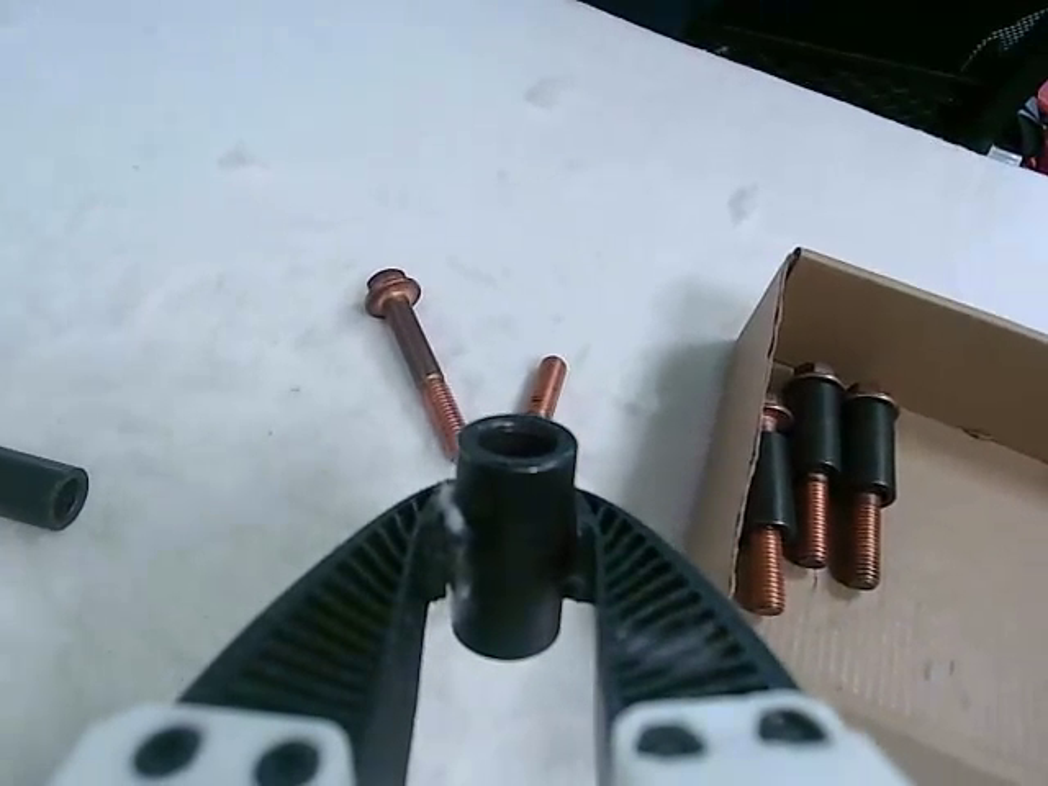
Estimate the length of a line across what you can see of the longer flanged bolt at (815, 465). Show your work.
True size ~ 1.5 cm
Endpoints: (793, 465), (840, 465)
Size in the image = 840 - 793 = 47 px
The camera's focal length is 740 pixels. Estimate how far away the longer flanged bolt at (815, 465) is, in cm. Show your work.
Depth = focal length * true size / size in the image = 740 * 1.5 / 47 = 23.6 cm
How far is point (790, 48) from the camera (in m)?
0.57
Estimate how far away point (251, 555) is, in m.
0.21
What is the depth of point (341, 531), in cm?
21.6
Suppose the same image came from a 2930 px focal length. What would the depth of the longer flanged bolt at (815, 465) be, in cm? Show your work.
Depth = focal length * true size / size in the image = 2930 * 1.5 / 47 = 93.5 cm
